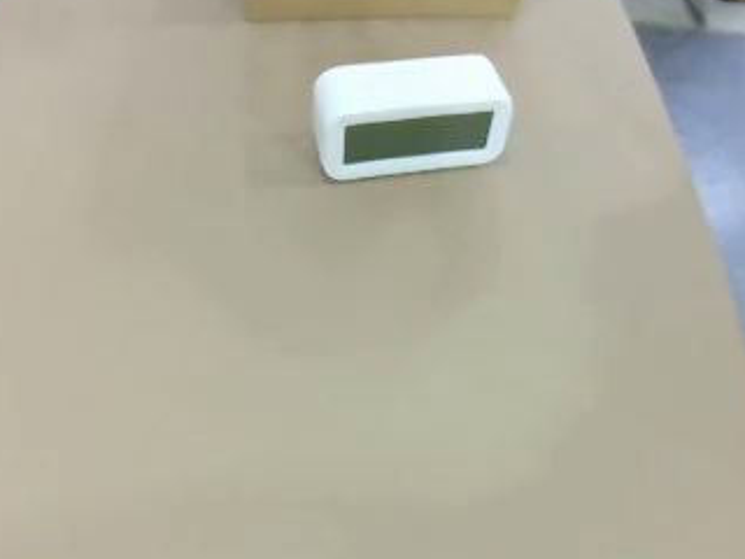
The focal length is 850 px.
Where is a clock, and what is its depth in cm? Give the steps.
Location: (415, 115)
Edge pixels: (314, 126), (511, 104)
Size in pixels = √((511 − 314)² + (126 − 104)²) = 198 px
Physical size ≈ 14.0 cm
Depth = focal length × physical size ÷ size in pixels = 850 × 14.0 ÷ 198 = 60.1 cm
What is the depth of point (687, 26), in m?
2.12
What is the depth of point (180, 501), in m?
0.49
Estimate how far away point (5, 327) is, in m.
0.54
